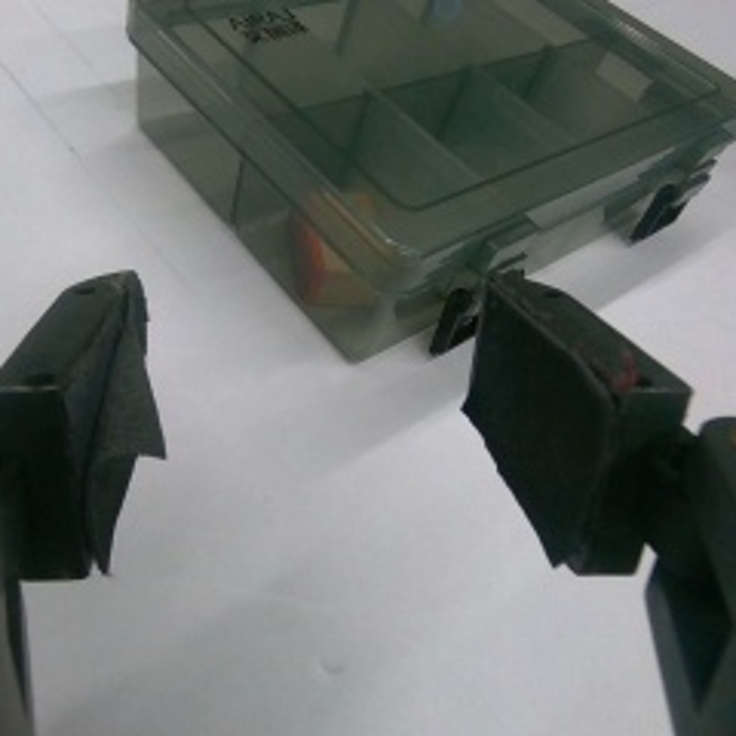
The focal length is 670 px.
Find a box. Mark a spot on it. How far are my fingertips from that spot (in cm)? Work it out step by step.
Where the fingertips would meet: pixel (306, 339), depth ≈ 10.8 cm
Box: pixel (418, 142), depth ≈ 19.3 cm
Forward = object depth - fingertip depth = 19.3 - 10.8 = 8.5 cm
Right of the fingertips ≈ 3.6 cm
Down from the fingertips ≈ -6.1 cm
Total distance = sqrt(forward^2 + right^2 + down^2) = sqrt(8.5^2 + 3.6^2 + (-6.1)^2) = 11.1 cm
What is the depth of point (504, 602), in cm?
16.2
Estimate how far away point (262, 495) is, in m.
0.17
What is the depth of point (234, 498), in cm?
16.3
